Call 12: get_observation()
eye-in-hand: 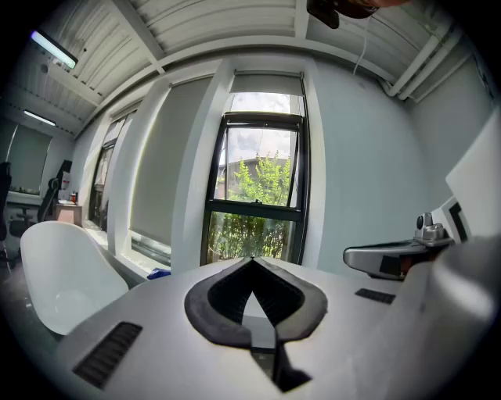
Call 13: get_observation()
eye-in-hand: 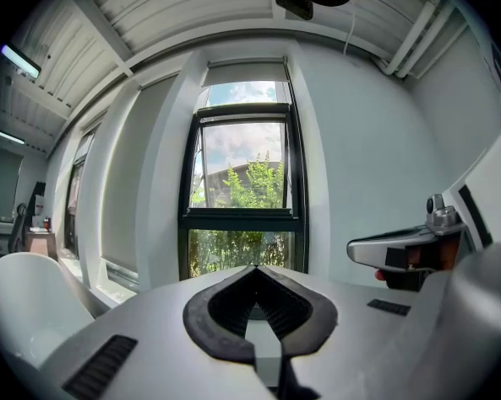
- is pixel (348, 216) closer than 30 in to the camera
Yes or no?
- yes
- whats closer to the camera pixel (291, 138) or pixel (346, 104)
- pixel (346, 104)
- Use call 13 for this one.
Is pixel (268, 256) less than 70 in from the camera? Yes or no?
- yes
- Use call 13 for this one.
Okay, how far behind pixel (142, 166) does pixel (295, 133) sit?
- 9.0 in
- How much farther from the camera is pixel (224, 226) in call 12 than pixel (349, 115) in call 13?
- 22.0 in
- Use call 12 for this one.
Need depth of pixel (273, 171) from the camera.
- 40.8 in
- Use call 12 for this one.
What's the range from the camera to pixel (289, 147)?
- 40.6 in
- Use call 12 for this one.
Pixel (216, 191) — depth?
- 39.0 in
